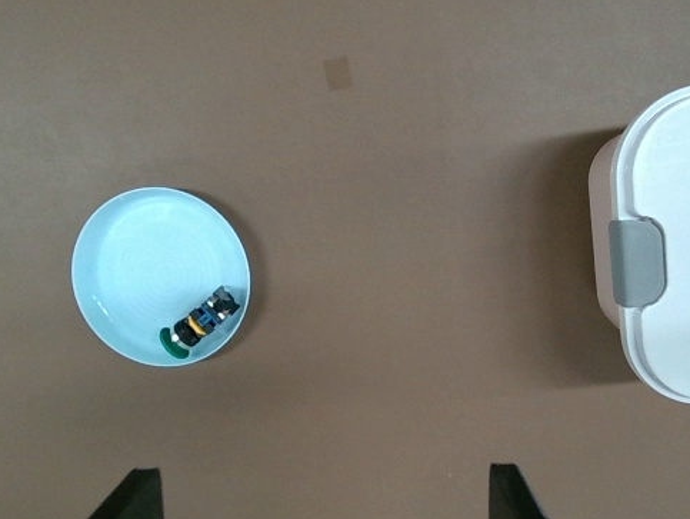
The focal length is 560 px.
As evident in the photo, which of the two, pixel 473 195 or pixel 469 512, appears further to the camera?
pixel 469 512

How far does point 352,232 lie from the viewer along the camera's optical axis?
0.56 m

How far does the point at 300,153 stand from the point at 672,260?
34.1 cm

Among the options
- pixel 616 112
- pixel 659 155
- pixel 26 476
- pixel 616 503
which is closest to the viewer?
pixel 659 155

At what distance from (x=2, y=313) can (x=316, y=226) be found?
1.166ft

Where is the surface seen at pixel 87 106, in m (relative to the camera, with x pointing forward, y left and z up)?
(0.565, 0.258, 0.154)

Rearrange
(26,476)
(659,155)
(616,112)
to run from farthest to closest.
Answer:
(26,476) > (616,112) > (659,155)

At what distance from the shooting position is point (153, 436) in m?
0.61

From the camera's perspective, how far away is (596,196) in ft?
1.55

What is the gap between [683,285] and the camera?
0.39 meters

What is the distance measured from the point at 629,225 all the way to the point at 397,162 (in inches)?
9.05

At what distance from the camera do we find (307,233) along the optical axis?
0.56 meters

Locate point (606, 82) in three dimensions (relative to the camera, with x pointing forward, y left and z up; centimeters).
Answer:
(51.9, -25.0, 16.9)

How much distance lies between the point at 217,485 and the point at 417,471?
0.725 feet

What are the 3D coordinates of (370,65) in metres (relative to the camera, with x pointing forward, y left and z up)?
(0.535, -0.025, 0.187)

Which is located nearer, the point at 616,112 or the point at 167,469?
the point at 616,112

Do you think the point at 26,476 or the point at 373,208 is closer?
the point at 373,208

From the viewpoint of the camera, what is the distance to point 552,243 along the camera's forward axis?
545 millimetres

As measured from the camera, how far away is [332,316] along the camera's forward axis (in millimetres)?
574

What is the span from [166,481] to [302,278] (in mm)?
278

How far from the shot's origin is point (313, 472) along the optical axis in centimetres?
60.0

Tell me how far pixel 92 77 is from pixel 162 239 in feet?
0.57

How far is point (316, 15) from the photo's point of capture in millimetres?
534
